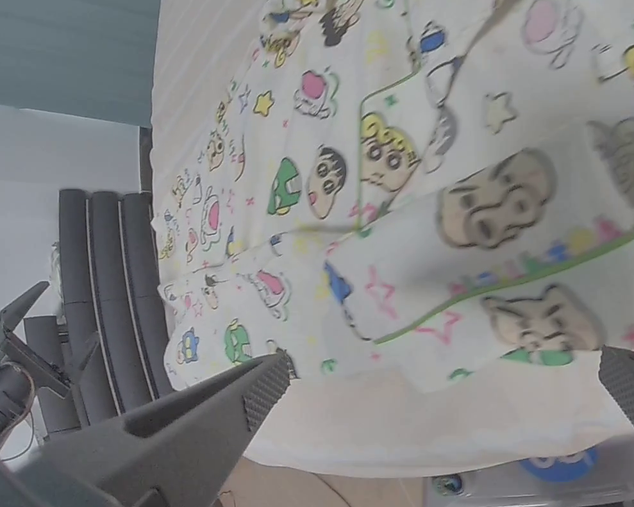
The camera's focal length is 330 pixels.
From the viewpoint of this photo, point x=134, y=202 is 1.948 m away.
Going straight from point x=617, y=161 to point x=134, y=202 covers 2.222 m.
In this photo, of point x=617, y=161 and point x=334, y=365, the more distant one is point x=334, y=365.
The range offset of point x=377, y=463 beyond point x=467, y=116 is 0.096 m.
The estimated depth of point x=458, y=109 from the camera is 0.155 m.
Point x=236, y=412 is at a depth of 0.081 m.
